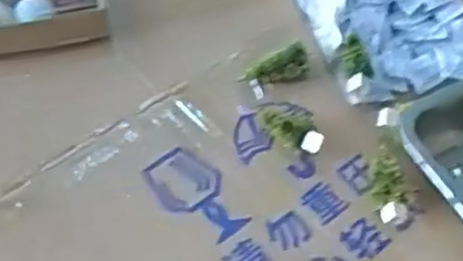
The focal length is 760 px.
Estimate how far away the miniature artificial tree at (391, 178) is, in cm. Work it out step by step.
Opposite edges: (380, 143), (406, 216)
Physical size ≈ 6.8 cm
Size in pixels = √((406 − 380)² + (216 − 143)²) = 77 px
Depth = focal length × physical size / size in pixels = 760 × 6.8 / 77 = 67.1 cm
